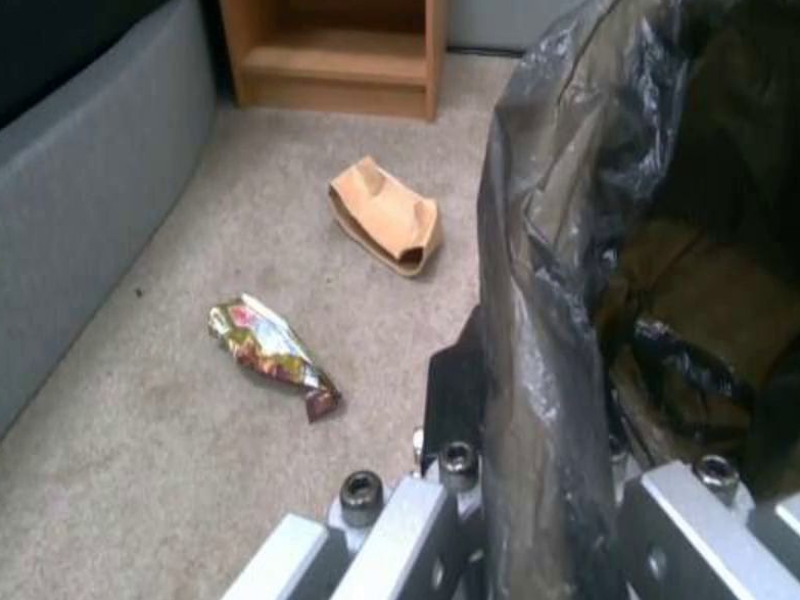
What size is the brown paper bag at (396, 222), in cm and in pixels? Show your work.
Actual size ~ 18.3 cm
Edge pixels: (335, 179), (434, 250)
Size in the image = sqrt((434 - 335)**2 + (250 - 179)**2) = 122 px
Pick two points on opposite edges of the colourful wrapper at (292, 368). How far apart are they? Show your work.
Actual size ~ 18.6 cm
Edge pixels: (220, 305), (337, 407)
Size in the image = sqrt((337 - 220)**2 + (407 - 305)**2) = 155 px
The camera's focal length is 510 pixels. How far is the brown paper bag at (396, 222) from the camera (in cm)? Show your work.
Depth = focal length * actual size / size in the image = 510 * 18.3 / 122 = 76.5 cm
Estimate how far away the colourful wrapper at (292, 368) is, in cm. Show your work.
Depth = focal length * actual size / size in the image = 510 * 18.6 / 155 = 61.2 cm
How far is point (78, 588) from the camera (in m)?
0.436
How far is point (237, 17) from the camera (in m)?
0.936
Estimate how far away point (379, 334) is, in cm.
64.5
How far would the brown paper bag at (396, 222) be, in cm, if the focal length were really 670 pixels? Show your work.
Depth = focal length * actual size / size in the image = 670 * 18.3 / 122 = 100.5 cm
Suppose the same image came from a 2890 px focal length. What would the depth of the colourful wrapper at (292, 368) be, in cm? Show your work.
Depth = focal length * actual size / size in the image = 2890 * 18.6 / 155 = 346.8 cm
